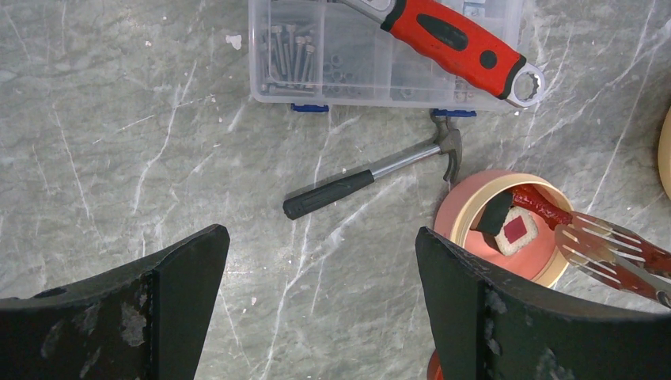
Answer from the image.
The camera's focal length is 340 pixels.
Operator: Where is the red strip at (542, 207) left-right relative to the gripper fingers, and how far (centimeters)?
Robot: Estimate: 18.8 cm to the right.
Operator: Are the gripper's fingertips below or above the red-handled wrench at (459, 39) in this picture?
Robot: In the picture, the gripper's fingertips are below the red-handled wrench at (459, 39).
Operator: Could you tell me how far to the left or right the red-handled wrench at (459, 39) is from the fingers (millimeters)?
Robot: Just about 91 mm to the right.
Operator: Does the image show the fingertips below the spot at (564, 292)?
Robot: No.
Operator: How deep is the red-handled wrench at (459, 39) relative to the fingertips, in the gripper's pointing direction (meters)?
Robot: Looks like 0.149 m.
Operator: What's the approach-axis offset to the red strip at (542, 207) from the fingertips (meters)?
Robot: 0.098 m along the approach axis.
